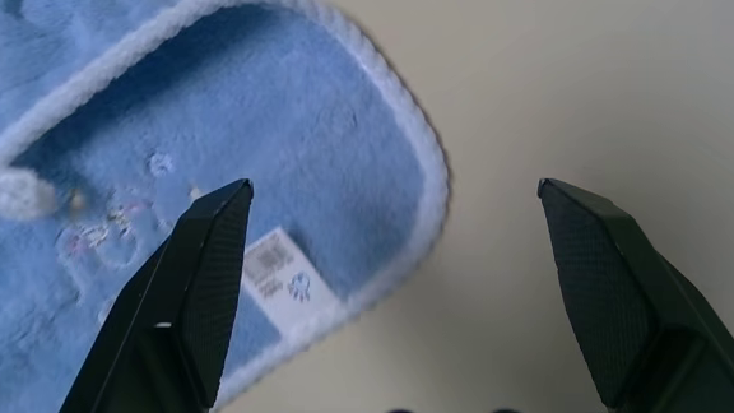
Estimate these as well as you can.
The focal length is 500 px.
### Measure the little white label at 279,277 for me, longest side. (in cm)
3.4 cm.

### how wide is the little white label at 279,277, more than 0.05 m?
No.

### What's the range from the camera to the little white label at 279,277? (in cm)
17.9 cm.

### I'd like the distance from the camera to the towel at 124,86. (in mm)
188 mm.

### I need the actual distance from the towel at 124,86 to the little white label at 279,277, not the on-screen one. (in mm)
93 mm.

